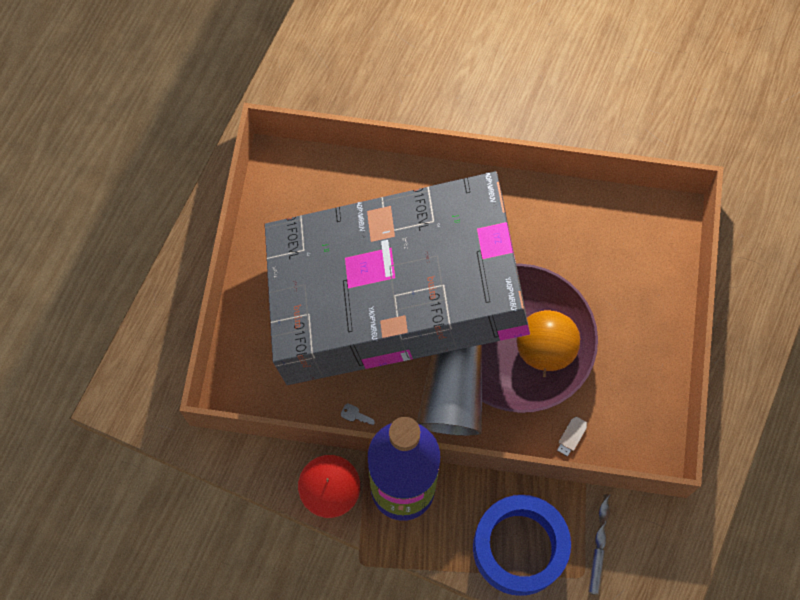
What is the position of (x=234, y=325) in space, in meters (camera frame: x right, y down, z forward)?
(-0.205, 0.032, 1.552)

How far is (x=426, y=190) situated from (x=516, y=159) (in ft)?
0.55

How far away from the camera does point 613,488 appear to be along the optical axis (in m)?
1.49

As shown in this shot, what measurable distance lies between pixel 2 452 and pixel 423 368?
3.447ft

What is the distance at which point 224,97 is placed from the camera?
2.48m

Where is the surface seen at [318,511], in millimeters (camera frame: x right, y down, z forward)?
(-93, 242, 1434)

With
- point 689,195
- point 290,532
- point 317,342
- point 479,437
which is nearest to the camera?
point 317,342

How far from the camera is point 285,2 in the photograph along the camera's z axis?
2555mm

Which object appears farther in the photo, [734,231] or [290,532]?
[290,532]

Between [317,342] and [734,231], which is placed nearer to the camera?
[317,342]

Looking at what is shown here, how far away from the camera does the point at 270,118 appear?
158.8 cm

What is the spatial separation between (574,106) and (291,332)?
51.6cm

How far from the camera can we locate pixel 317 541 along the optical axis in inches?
86.76

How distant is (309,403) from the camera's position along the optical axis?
1520mm

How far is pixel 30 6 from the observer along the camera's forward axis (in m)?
2.55

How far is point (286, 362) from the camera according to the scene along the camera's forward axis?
1404 mm

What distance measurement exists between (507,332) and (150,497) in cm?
104.8
